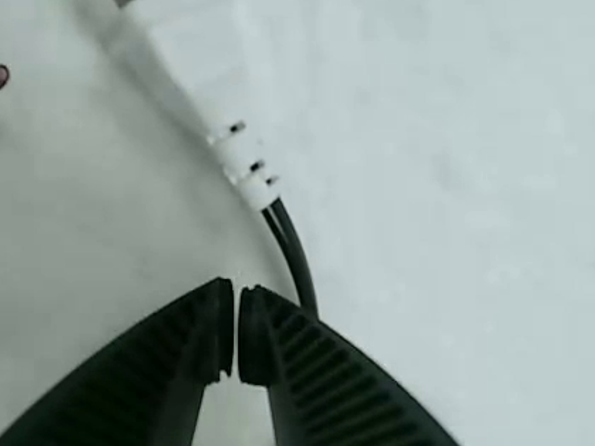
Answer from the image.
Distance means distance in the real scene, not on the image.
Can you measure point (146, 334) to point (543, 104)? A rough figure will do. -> approx. 3 inches
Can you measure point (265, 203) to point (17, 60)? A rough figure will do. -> approx. 2 inches
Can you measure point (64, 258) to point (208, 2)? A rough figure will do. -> approx. 2 inches
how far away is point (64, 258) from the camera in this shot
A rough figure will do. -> approx. 5 inches
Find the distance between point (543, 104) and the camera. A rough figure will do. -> approx. 5 inches
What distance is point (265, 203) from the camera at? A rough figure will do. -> approx. 4 inches
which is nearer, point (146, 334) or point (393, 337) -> point (146, 334)
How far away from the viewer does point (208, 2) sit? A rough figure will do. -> approx. 4 inches
